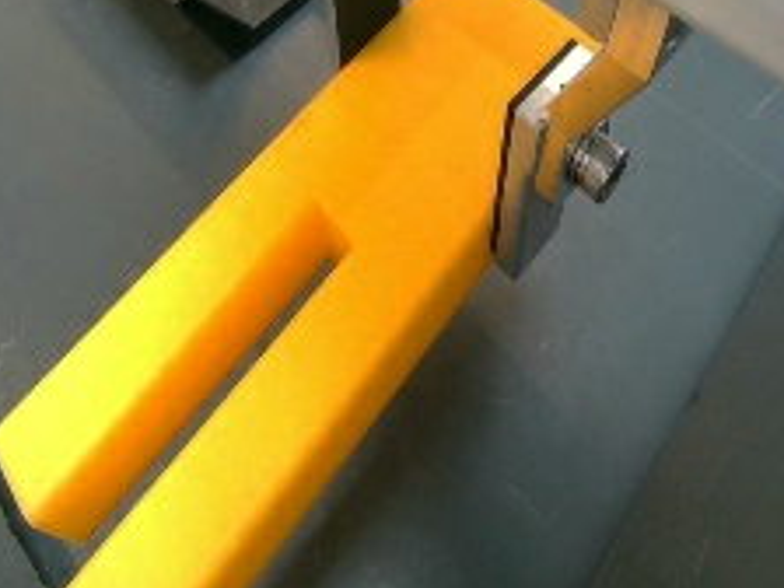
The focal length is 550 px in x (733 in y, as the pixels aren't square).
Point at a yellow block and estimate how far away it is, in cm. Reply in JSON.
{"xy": [390, 176], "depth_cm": 13.9}
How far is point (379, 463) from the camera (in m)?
0.17
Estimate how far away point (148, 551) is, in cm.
11.0
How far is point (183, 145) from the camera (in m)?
0.22
